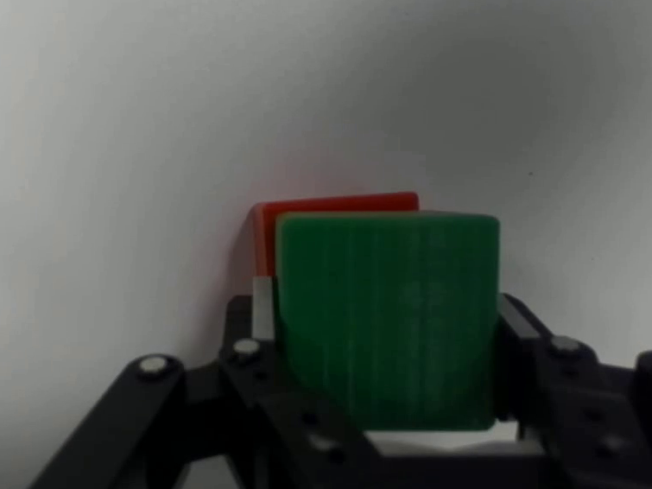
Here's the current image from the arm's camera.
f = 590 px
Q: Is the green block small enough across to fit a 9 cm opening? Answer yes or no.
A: Yes.
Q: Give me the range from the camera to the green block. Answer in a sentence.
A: In this image, the depth of the green block is roughly 13.7 cm.
